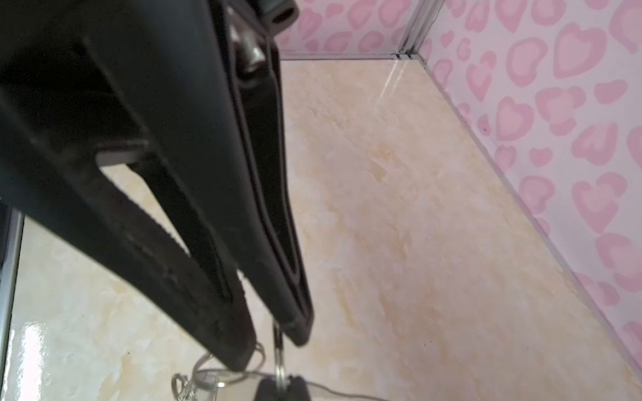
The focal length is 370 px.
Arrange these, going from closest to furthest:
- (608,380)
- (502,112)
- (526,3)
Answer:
(608,380), (526,3), (502,112)

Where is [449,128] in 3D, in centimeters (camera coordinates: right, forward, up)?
(23.1, 70.7, 12.4)

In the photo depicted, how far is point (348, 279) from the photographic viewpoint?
1.567 feet

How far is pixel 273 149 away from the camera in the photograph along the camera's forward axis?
10.6cm

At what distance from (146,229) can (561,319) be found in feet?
1.955

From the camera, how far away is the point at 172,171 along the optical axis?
0.224ft

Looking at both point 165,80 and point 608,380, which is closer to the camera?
point 165,80

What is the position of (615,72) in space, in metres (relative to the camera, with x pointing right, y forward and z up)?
(0.386, 0.534, 0.160)

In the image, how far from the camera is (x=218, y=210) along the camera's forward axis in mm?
73

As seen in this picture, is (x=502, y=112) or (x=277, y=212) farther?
(x=502, y=112)

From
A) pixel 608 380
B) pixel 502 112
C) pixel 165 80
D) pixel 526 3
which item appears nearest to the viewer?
pixel 165 80

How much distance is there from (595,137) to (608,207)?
0.305ft

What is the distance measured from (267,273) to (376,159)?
54.4cm

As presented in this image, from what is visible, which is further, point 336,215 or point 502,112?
point 502,112

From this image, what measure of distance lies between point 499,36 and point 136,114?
0.745 m

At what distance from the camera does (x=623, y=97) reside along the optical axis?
1.738 ft

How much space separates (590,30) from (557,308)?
363mm

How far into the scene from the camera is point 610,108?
54.4cm

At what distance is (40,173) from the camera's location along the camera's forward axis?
0.066 meters

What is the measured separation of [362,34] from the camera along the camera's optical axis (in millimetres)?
812

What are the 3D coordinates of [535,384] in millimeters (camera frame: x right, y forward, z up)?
(248, 474, -202)

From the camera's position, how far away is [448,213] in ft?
1.930

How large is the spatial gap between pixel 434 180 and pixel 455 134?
0.428 feet
